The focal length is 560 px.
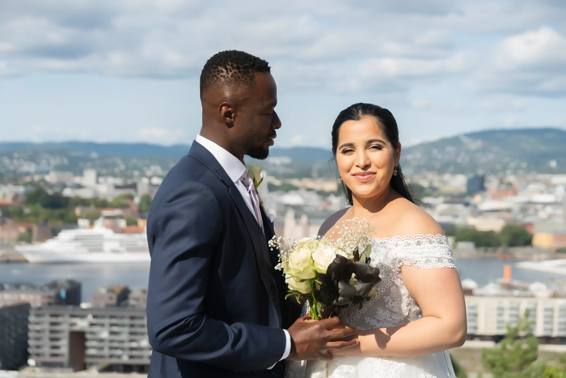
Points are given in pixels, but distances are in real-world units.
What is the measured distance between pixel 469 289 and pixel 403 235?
23.4 metres

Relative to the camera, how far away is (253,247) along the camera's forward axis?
4.36ft

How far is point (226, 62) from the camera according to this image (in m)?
1.33

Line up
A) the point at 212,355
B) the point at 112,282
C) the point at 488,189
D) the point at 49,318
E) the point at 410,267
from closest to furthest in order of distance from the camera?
the point at 212,355, the point at 410,267, the point at 49,318, the point at 112,282, the point at 488,189

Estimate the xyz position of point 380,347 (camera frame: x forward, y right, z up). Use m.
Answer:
(1.46, 0.26, -0.42)

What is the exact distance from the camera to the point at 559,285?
2755 cm

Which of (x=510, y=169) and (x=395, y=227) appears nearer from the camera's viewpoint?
(x=395, y=227)

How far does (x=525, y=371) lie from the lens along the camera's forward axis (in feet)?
32.8

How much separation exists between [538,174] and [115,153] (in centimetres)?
5123

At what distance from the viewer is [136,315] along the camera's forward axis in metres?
20.0

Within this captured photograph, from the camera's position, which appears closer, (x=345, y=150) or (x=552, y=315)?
(x=345, y=150)

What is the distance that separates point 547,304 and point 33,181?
1691 inches

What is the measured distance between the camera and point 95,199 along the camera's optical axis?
4466 centimetres

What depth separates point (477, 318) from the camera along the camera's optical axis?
21062 millimetres

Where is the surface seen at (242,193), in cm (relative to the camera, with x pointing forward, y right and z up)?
(137, -10, -1)

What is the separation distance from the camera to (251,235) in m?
1.33

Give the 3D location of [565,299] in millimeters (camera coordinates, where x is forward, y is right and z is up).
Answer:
(22922, 11655, -4564)

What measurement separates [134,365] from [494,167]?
6099cm

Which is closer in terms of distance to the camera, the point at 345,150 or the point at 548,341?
the point at 345,150

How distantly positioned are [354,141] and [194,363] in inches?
28.9

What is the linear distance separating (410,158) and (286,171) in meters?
21.2

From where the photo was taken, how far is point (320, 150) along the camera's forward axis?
7650cm

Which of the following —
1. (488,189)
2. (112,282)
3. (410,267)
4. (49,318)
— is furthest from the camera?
(488,189)
